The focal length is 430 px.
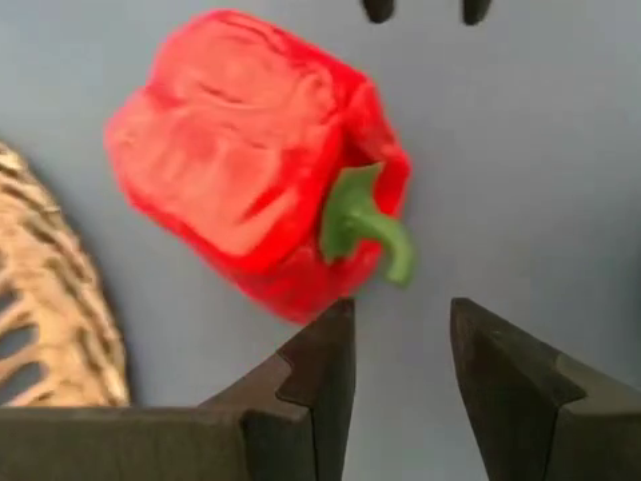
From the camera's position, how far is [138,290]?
0.546 ft

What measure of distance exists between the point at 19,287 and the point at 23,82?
102 millimetres

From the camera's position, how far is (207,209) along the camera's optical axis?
0.10 metres

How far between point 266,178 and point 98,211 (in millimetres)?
116

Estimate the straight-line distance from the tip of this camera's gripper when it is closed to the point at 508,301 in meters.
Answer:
0.04

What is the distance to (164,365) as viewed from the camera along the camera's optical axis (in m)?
0.15

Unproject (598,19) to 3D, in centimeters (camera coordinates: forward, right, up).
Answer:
(14.9, 10.3, 8.2)

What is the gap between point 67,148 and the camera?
19.5 centimetres

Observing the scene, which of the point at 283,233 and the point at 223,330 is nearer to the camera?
the point at 283,233

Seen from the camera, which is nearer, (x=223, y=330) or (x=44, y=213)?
(x=223, y=330)

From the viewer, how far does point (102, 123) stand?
19.4 centimetres

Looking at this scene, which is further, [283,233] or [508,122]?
[508,122]

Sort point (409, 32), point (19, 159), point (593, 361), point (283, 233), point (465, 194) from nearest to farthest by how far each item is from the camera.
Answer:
point (283, 233)
point (593, 361)
point (465, 194)
point (409, 32)
point (19, 159)

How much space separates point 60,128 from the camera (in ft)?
0.65

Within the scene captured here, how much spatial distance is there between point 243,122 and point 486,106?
3.77 inches

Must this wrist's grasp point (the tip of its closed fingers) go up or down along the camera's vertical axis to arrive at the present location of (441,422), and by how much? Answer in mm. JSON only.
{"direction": "down", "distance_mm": 35}

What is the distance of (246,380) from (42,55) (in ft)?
0.71

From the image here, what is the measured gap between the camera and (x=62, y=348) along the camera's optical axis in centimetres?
16.0

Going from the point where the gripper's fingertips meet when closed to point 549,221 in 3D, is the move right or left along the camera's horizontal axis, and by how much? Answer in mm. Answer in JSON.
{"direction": "right", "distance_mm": 54}

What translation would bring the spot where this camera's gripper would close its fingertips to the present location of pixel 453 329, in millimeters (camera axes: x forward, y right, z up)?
(-9, 10, -1)

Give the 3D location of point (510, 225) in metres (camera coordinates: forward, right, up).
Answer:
(0.137, 0.063, 0.005)

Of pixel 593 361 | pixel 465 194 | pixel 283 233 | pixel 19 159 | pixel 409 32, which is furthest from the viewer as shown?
pixel 19 159

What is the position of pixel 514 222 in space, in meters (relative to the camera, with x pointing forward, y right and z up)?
(0.137, 0.064, 0.006)

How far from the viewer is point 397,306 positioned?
140 millimetres

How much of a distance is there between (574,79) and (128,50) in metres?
0.19

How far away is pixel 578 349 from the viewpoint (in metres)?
0.12

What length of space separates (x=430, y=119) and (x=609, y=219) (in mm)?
69
